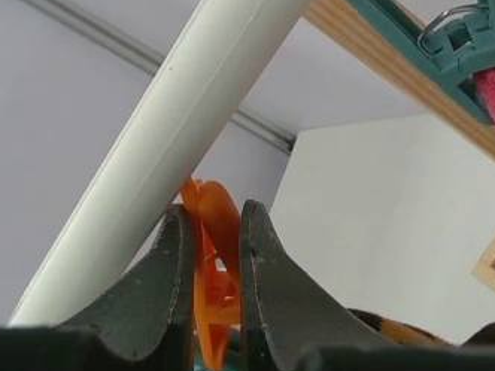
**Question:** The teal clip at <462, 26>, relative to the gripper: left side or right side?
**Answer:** Right

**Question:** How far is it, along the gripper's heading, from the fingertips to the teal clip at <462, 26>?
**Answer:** Approximately 2.1 centimeters

